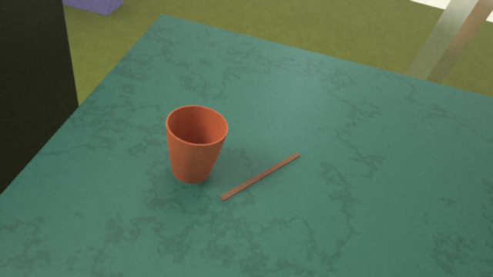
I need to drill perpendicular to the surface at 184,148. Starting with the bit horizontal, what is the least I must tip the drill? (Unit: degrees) about 5 deg
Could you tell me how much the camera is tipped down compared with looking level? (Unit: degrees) about 40 deg
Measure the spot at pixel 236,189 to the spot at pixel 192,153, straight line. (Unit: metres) about 0.103 m
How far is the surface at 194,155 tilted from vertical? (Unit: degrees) about 7 deg
